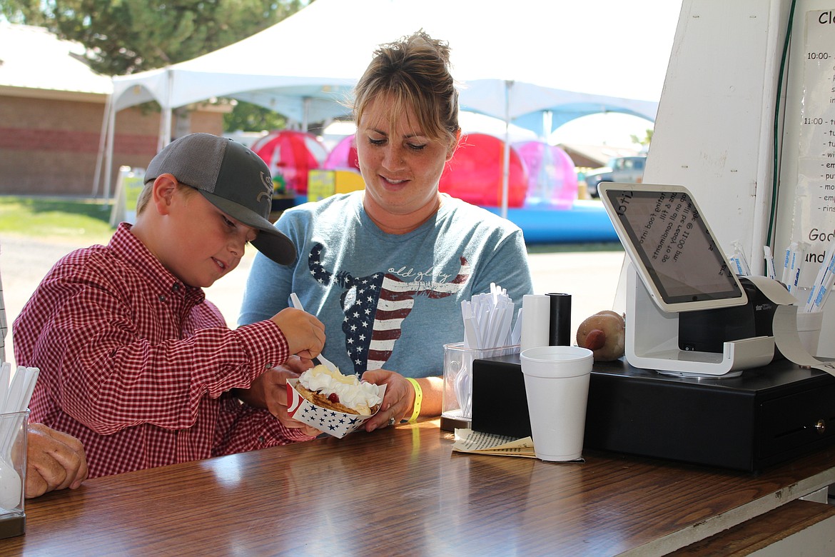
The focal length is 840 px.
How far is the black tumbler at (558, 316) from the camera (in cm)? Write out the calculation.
Opposite edges: (559, 292), (559, 345)
True size ~ 9.9 cm
Size in pixels = 345 - 292 = 53 px
Distance = focal length * true size / size in pixels = 840 * 9.9 / 53 = 156.9 cm
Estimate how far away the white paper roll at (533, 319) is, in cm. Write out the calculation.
Opposite edges: (535, 294), (534, 347)
True size ~ 9.8 cm
Size in pixels = sqrt((535 - 534)**2 + (347 - 294)**2) = 53 px
Distance = focal length * true size / size in pixels = 840 * 9.8 / 53 = 155.3 cm
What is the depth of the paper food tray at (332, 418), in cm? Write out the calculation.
Opposite edges: (286, 385), (364, 423)
True size ~ 15.6 cm
Size in pixels = sqrt((364 - 286)**2 + (423 - 385)**2) = 87 px
Distance = focal length * true size / size in pixels = 840 * 15.6 / 87 = 150.6 cm
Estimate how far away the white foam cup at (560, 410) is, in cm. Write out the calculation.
Opposite edges: (556, 346), (556, 461)
True size ~ 19.2 cm
Size in pixels = 461 - 346 = 115 px
Distance = focal length * true size / size in pixels = 840 * 19.2 / 115 = 140.2 cm
